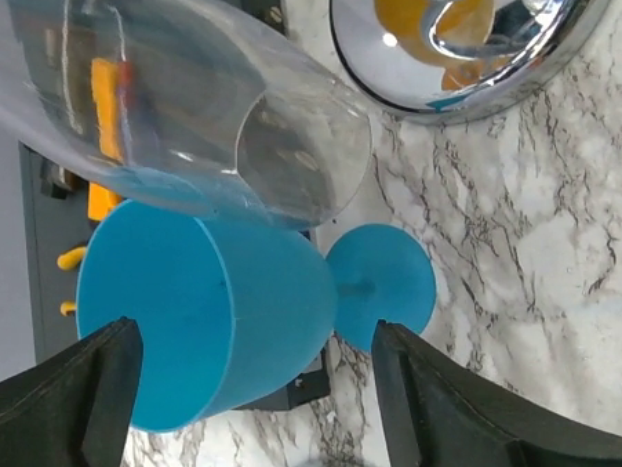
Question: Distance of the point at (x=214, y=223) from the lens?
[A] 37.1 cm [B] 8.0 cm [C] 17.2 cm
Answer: [C] 17.2 cm

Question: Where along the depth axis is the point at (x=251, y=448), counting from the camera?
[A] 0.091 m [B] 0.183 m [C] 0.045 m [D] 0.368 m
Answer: [D] 0.368 m

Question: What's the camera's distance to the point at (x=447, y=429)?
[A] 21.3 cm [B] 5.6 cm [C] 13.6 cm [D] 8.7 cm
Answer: [D] 8.7 cm

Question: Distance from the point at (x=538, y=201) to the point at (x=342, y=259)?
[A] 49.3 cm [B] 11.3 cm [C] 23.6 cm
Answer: [B] 11.3 cm

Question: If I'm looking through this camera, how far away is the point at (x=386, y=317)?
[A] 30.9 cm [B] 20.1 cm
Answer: [A] 30.9 cm

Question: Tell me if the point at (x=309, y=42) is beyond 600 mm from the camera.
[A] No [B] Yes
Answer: [A] No

